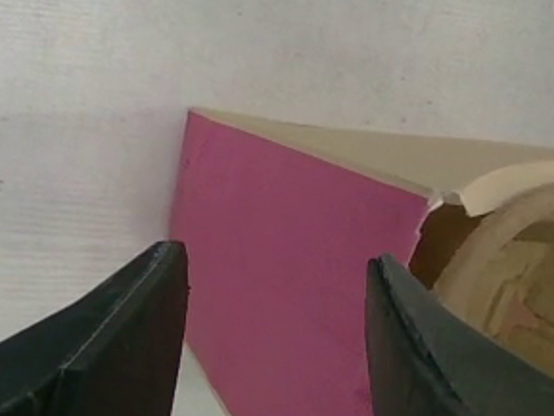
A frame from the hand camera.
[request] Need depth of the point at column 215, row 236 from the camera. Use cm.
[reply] Around 33.0cm.
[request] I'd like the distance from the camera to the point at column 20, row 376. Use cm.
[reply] Around 8.4cm.
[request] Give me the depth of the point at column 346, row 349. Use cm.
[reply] Around 19.6cm.
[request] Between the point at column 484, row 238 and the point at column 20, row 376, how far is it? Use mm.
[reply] Around 118mm.
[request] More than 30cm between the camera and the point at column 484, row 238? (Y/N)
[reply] N.
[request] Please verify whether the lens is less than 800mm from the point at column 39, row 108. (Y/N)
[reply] Y.
